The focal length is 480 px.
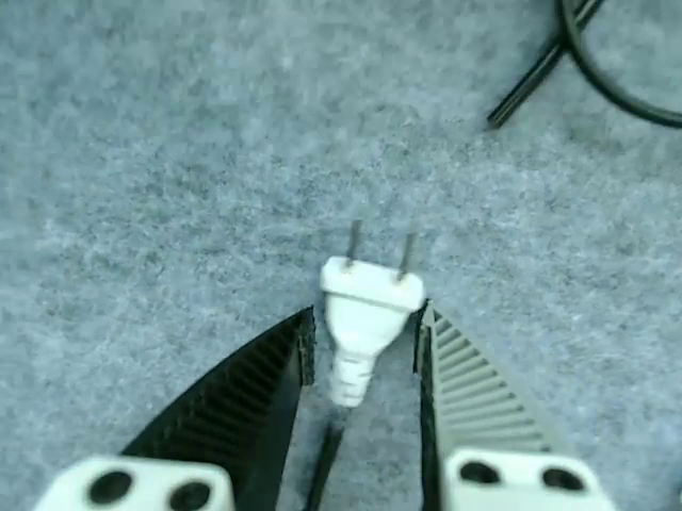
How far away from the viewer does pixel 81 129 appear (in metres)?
0.114

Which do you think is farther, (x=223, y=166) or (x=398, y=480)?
(x=398, y=480)

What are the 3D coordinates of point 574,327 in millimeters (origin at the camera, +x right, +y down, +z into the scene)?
(61, 19, 127)

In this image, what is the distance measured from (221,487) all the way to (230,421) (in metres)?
0.020

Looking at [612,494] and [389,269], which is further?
[612,494]

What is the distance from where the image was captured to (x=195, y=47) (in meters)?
0.109

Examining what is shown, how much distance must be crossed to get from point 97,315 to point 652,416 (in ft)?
0.506

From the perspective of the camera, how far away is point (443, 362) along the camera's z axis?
10.2 cm

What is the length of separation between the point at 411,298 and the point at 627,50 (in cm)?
7.4

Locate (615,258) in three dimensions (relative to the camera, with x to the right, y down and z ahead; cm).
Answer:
(6.9, 0.1, 12.1)

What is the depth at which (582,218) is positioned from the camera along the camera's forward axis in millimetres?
119

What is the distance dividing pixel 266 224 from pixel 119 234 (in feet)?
0.122

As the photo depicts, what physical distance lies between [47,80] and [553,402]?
15.2cm

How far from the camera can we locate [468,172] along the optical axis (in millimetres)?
116

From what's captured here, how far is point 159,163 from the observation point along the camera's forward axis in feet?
0.381

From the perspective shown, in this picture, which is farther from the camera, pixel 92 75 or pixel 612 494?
pixel 612 494

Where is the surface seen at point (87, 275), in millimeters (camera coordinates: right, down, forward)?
(-65, 5, 124)

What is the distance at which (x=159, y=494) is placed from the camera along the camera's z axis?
69 mm

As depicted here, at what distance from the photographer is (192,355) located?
130mm

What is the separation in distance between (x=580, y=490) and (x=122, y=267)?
0.110m

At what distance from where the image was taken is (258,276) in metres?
0.124
